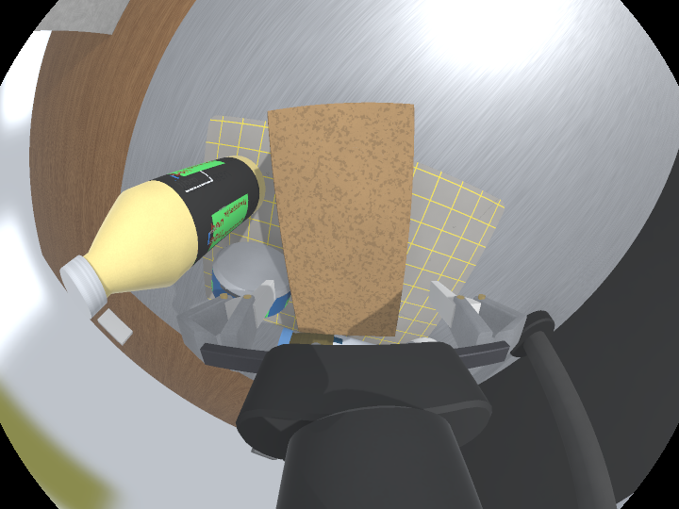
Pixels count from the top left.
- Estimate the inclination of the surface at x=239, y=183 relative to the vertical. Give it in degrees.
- 0°.
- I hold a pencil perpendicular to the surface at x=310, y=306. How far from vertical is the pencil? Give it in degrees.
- 0°.
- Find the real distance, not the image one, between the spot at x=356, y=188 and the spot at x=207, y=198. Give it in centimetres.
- 10.0 centimeters.
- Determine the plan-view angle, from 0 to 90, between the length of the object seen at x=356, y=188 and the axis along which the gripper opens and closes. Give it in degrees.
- 88°.
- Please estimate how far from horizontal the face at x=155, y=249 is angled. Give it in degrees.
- 61°.
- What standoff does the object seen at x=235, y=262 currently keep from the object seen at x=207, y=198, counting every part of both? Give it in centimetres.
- 1.8 centimeters.
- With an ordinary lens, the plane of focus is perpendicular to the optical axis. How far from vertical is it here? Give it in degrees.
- 61°.
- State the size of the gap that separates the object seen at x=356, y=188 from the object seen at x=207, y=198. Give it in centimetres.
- 3.7 centimeters.
